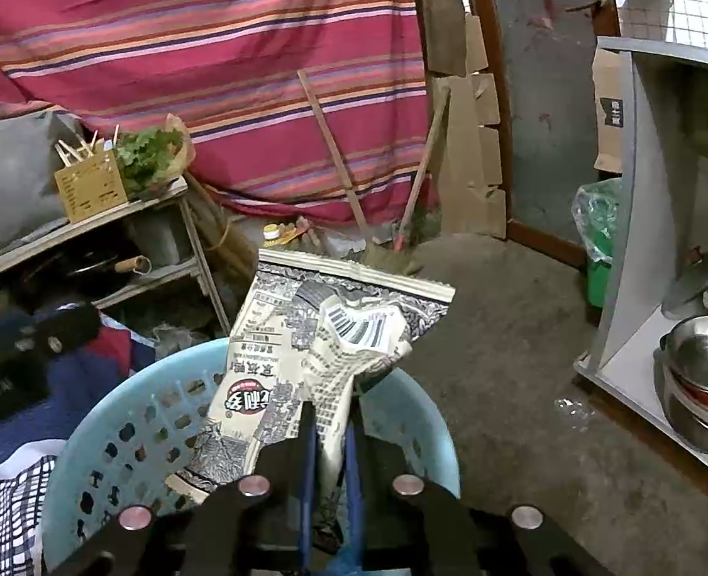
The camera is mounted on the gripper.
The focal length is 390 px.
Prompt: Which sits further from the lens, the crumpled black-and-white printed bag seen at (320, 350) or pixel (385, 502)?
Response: the crumpled black-and-white printed bag seen at (320, 350)

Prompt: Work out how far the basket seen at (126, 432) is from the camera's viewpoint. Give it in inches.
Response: ~9.5 inches

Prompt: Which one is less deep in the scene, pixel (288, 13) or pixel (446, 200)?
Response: pixel (288, 13)

